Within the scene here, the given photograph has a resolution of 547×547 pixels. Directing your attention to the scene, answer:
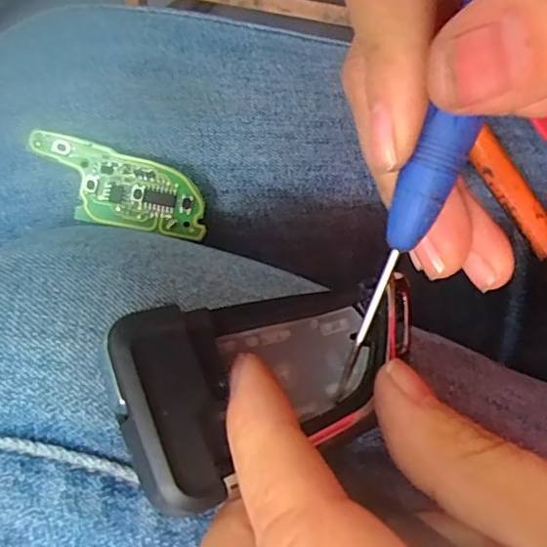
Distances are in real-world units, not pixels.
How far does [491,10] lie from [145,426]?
9.1cm

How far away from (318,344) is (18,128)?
11.2 cm

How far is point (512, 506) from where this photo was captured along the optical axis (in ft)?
0.303

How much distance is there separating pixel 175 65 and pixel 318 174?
0.057 metres

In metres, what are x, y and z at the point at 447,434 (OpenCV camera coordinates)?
(0.033, 0.030, 0.105)

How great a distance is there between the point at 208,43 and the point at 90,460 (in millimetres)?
136

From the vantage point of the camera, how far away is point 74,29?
0.556 ft

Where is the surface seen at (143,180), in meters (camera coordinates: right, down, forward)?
(-0.039, -0.028, 0.165)

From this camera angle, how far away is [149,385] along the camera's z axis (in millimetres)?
101

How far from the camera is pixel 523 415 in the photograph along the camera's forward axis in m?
0.147

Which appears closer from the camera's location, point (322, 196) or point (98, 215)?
point (98, 215)

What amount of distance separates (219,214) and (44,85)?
6.4 cm

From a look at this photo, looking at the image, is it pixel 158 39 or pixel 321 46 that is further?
pixel 321 46

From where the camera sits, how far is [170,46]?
0.177 meters

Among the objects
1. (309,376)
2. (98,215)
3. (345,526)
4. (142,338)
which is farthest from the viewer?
(98,215)

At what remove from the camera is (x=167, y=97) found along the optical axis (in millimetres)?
171

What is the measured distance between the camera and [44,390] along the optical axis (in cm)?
11.6

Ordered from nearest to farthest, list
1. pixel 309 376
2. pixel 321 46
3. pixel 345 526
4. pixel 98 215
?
pixel 345 526 < pixel 309 376 < pixel 98 215 < pixel 321 46

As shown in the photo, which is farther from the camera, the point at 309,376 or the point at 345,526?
the point at 309,376

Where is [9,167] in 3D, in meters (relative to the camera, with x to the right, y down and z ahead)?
(-0.081, -0.032, 0.171)

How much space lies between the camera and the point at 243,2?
791 mm

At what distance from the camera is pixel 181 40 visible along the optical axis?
0.591 feet

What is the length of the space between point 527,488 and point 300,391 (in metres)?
0.049
